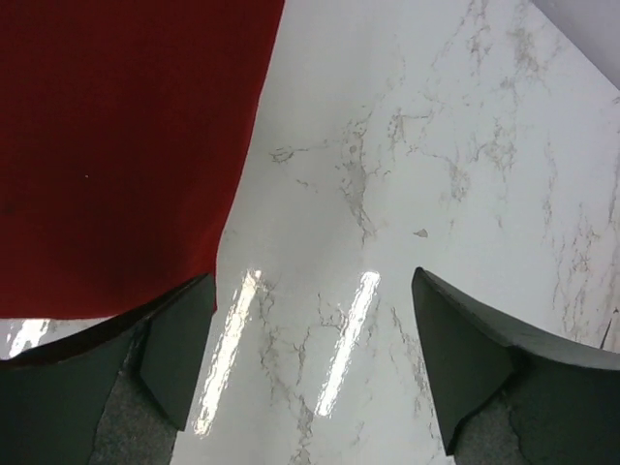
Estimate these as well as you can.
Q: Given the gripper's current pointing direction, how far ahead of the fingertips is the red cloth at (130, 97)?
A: 2.2 in.
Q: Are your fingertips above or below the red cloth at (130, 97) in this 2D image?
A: Below.
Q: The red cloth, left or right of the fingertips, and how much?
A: Left 2.8 in.
